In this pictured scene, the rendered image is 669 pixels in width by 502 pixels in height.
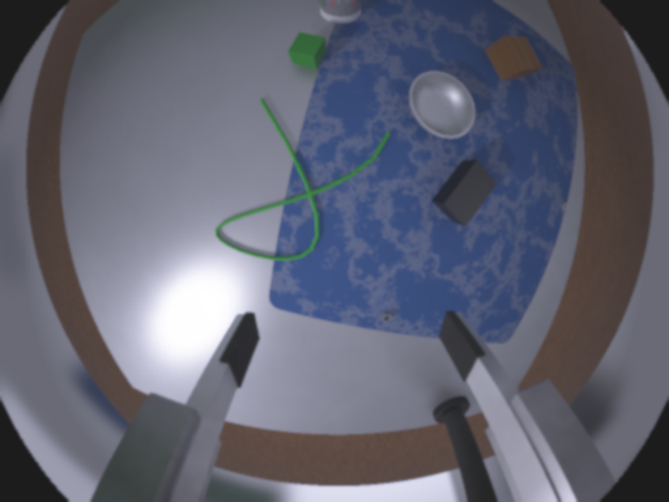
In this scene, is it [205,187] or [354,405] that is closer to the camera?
[205,187]

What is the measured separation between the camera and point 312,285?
29.1cm

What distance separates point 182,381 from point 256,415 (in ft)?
0.63

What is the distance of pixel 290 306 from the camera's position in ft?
0.99

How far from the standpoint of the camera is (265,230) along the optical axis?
27.0cm

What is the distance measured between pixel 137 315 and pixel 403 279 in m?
0.50

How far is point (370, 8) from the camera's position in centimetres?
17.2

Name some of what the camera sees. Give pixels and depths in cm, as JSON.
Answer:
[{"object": "cube", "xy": [506, 66], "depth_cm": 16.5}, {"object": "bowl", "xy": [442, 105], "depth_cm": 21.2}, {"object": "block", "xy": [464, 191], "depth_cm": 21.4}]

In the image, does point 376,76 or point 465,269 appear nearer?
point 376,76

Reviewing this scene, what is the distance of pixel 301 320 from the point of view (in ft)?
1.02

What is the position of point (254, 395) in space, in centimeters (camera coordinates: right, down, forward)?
(-16.2, 29.2, 37.4)

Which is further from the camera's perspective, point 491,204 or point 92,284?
point 92,284

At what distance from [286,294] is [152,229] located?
0.24m

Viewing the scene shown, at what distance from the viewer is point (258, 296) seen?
299 mm

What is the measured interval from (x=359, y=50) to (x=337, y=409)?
23.29 inches

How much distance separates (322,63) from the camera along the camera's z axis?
204 mm

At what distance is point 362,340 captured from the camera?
31.9cm

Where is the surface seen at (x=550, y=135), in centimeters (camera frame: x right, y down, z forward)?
(34.6, -18.5, 20.9)
